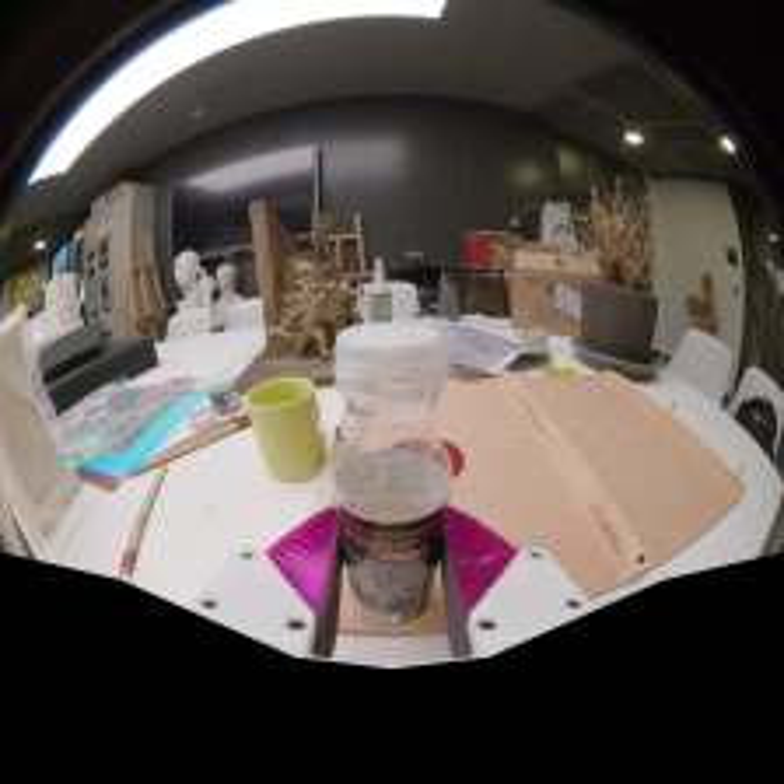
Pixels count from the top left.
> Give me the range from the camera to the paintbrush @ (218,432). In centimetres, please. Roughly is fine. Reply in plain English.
The camera sees the paintbrush @ (218,432) at a depth of 40 centimeters.
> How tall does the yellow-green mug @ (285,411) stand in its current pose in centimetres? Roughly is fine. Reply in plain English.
The yellow-green mug @ (285,411) stands 9 centimeters high.
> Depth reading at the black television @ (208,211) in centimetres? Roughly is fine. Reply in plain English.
In camera coordinates, the black television @ (208,211) has a depth of 196 centimeters.
